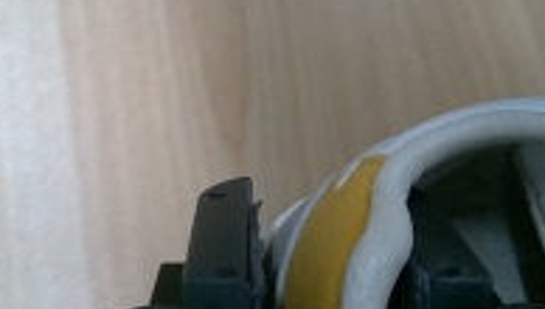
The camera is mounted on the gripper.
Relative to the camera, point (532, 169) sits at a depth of 9.7 cm.
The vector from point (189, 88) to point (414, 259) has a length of 9.1 cm.
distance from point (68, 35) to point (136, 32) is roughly 1.7 cm
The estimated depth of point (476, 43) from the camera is 16.5 cm.
